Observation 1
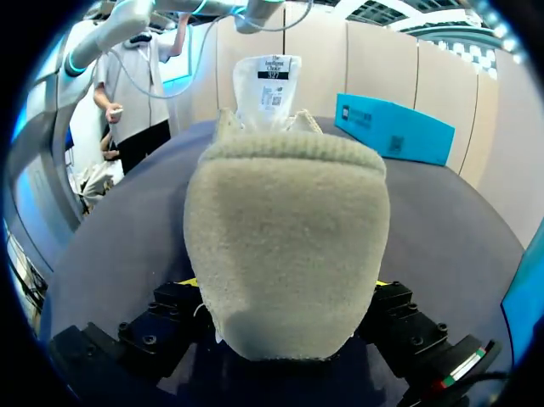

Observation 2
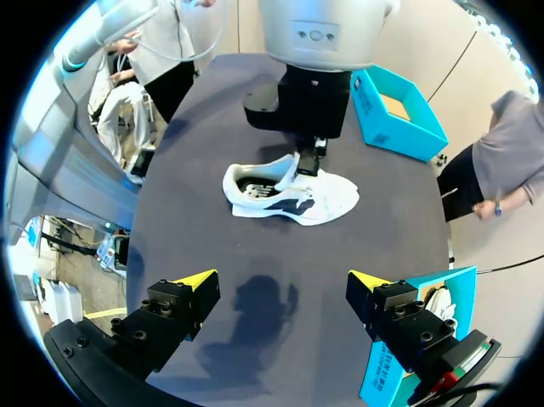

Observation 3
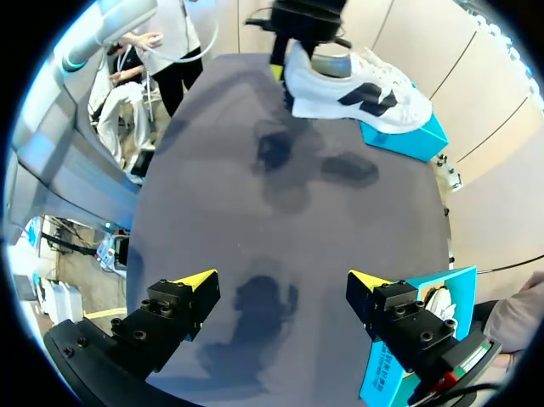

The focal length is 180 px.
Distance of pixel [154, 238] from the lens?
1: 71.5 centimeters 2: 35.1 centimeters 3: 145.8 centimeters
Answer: 2
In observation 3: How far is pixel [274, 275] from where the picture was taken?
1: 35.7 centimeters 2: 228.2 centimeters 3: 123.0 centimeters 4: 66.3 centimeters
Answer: 1
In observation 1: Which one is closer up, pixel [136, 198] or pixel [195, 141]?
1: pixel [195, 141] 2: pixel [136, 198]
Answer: 2
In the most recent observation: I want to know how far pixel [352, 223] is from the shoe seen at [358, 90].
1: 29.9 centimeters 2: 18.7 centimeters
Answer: 1
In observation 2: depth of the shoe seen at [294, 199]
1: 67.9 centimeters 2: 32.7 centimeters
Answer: 2
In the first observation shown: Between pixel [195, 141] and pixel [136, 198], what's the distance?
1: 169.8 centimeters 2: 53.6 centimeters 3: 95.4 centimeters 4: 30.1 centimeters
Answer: 4
